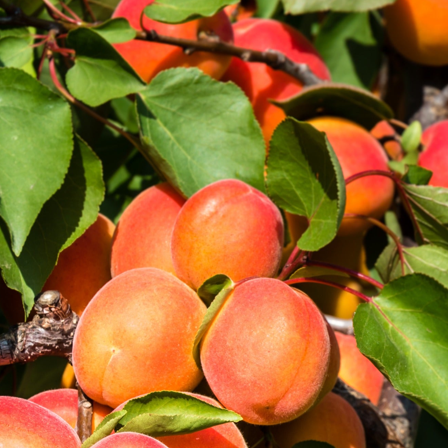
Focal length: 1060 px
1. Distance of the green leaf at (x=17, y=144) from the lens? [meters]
0.375 m
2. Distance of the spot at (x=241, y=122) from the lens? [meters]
0.421 m
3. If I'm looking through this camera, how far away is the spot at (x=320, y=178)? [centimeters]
38.1 cm
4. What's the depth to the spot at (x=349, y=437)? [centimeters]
39.8 cm
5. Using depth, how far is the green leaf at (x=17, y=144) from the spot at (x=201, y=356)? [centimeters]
10.2 cm
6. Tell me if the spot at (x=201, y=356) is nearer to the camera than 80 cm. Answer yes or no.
yes
